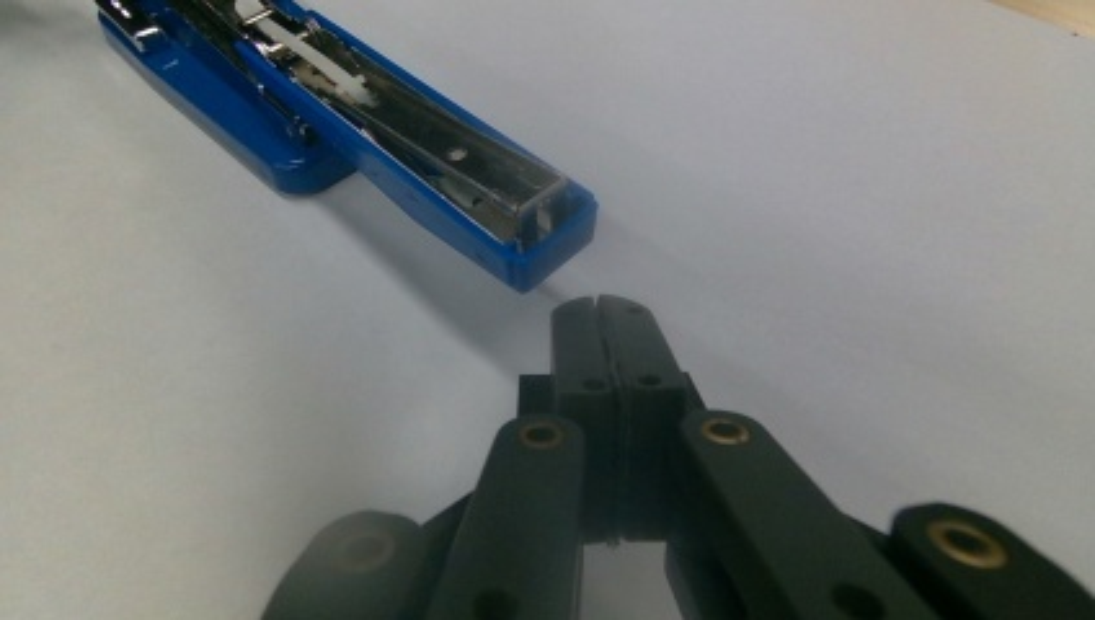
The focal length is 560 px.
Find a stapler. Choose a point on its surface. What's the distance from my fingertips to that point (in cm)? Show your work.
Where the fingertips would meet: pixel (591, 342), depth ≈ 11.2 cm
Stapler: pixel (375, 122), depth ≈ 13.2 cm
Forward = object depth - fingertip depth = 13.2 - 11.2 = 2.0 cm
Right of the fingertips ≈ -4.9 cm
Down from the fingertips ≈ -5.1 cm
Distance = √(forward² + right² + down²) = √(2.0² + (-4.9)² + (-5.1)²) = 7.3 cm
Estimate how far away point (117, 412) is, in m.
0.127
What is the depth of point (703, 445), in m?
0.067
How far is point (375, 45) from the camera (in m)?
0.206
